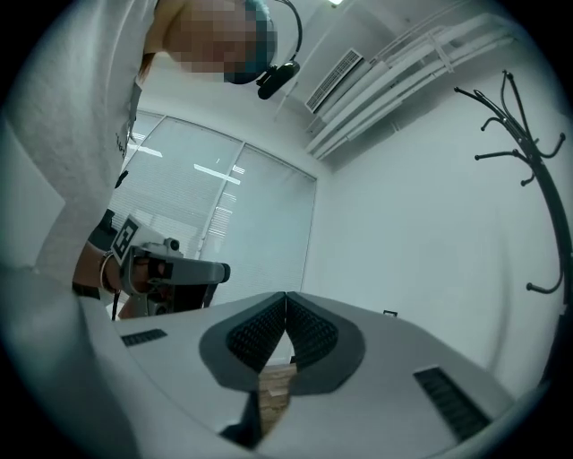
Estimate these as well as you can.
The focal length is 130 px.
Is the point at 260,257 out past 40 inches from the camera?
Yes.

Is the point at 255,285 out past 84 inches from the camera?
No.

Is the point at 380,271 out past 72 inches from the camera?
No.

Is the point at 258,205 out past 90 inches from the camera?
No.

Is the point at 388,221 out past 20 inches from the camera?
Yes.

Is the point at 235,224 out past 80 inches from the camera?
No.

